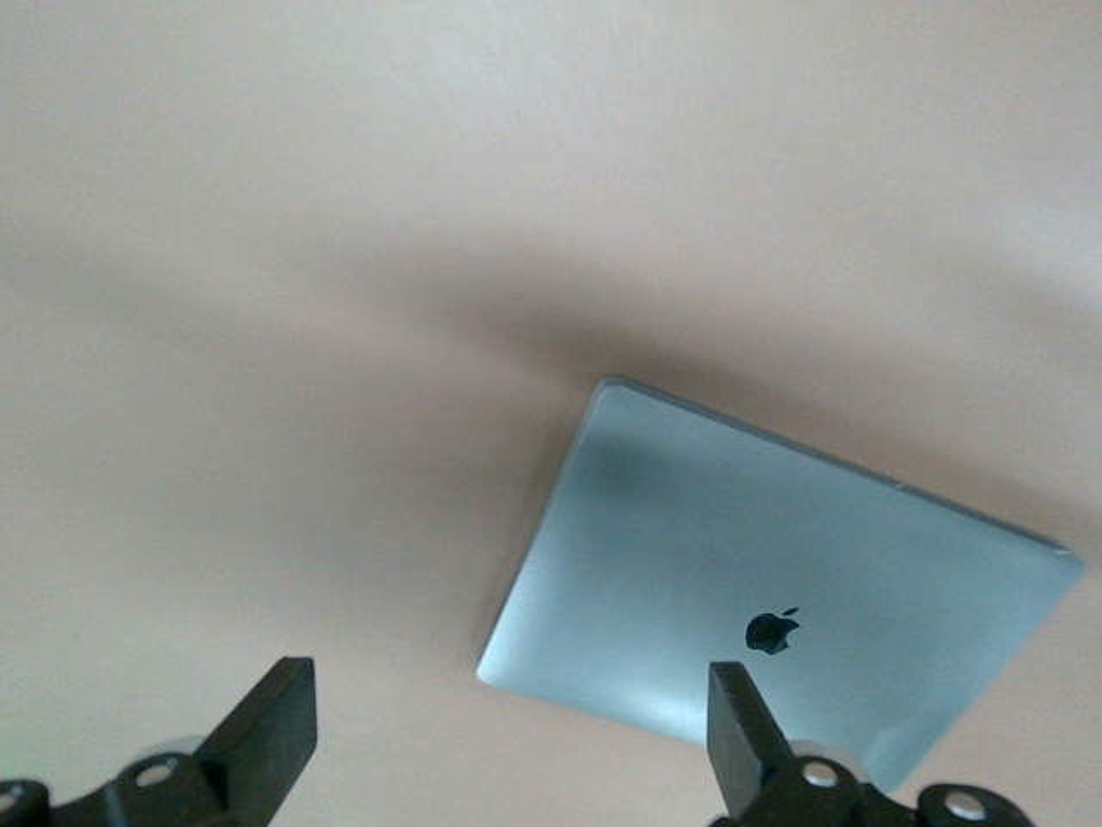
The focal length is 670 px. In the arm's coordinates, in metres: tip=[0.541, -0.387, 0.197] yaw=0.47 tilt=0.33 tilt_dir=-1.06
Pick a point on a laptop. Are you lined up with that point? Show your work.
Laptop: at (701, 538)
Spot straight below the gripper: (529, 383)
Offset right in the picture: about 0.096 m
Offset up in the picture: about -0.096 m
Picture right, in the arm's axes = (cos(yaw), sin(yaw)) = (cos(0.47), sin(0.47)) = (0.892, 0.453)
Picture up, in the arm's axes = (-sin(yaw), cos(yaw)) = (-0.453, 0.892)
Move = offset right * picture right + offset up * picture up = 0.096 * (0.892, 0.453) + (-0.096) * (-0.453, 0.892) = (0.129, -0.042) m
Goal = tip + move = (0.541, -0.387) + (0.129, -0.042) = (0.670, -0.429) m
Distance to move = sqrt(0.129^2 + (-0.042)^2) = 0.136 m
Lined up (within 0.02 m)? 0.136 >= 0.02, so no
